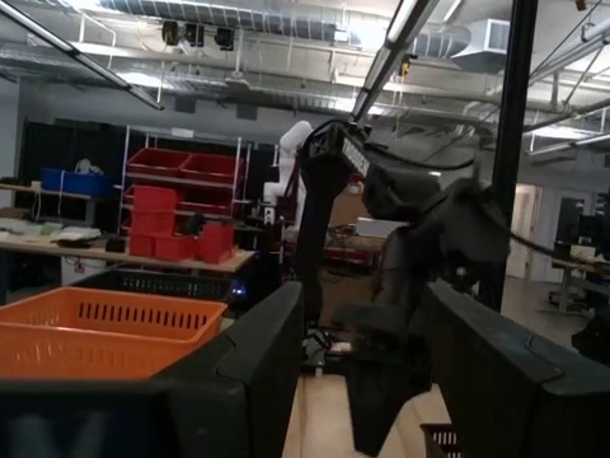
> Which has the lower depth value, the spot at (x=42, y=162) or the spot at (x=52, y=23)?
spot at (x=52, y=23)
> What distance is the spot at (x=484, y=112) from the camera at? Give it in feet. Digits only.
15
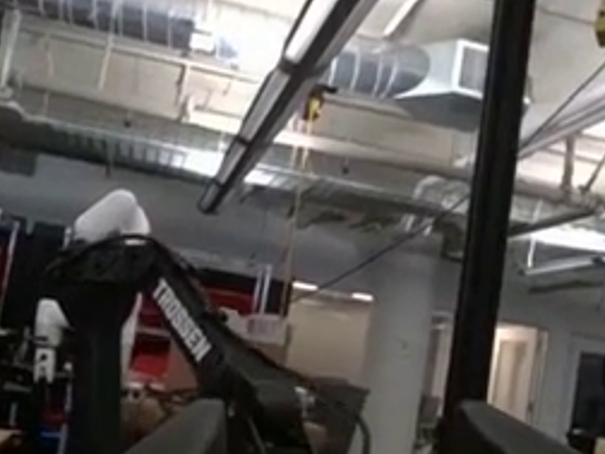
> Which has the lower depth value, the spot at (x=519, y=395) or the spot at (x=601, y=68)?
spot at (x=601, y=68)
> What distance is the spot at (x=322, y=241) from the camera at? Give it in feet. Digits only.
18
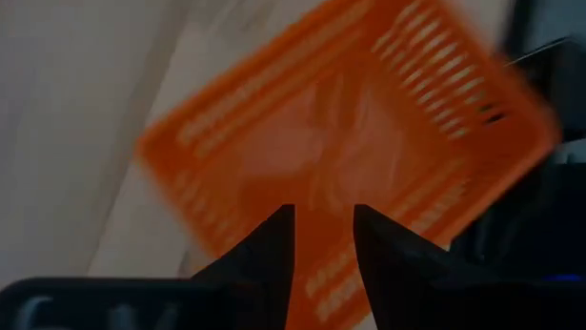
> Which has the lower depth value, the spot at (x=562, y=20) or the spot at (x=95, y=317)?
spot at (x=95, y=317)
